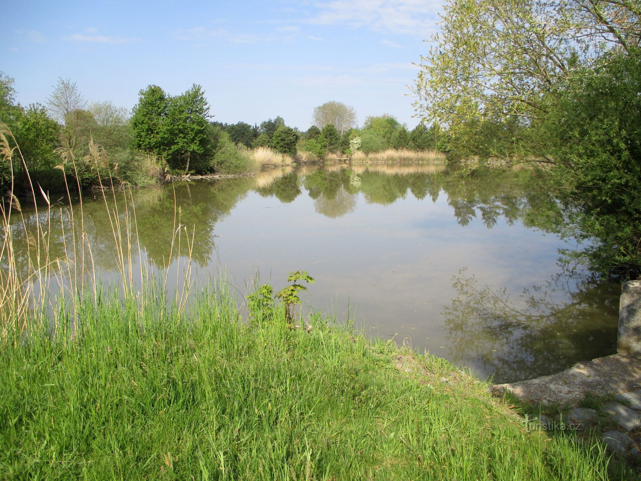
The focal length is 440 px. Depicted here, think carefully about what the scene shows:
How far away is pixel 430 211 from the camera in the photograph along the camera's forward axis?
1557 cm

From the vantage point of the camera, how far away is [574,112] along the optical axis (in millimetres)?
6129

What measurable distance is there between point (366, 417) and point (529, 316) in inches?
164

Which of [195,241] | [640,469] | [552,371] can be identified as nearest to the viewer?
[640,469]

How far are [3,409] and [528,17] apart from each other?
10.4 metres

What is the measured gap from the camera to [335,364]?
354cm

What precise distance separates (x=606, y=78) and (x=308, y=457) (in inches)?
245

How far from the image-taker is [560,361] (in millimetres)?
4809

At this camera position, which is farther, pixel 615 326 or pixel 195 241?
pixel 195 241

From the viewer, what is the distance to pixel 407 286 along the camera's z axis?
23.5 ft

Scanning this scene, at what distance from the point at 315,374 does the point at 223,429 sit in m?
0.97

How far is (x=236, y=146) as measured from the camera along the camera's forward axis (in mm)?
38156

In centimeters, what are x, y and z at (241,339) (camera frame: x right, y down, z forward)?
(-66, 83, 368)

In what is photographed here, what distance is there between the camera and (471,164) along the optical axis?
10.5 meters

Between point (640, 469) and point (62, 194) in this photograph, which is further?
point (62, 194)

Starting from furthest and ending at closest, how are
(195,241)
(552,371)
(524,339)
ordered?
(195,241) > (524,339) > (552,371)

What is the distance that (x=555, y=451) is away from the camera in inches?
97.8

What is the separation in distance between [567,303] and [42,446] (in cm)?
665

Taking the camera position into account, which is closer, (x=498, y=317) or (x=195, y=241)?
(x=498, y=317)

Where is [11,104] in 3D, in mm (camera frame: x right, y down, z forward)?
(-18321, -8039, 25938)

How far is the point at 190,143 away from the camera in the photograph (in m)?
26.9

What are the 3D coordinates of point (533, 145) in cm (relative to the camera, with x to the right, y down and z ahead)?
(417, -185, 857)

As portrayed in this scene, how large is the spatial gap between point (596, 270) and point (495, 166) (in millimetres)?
4453
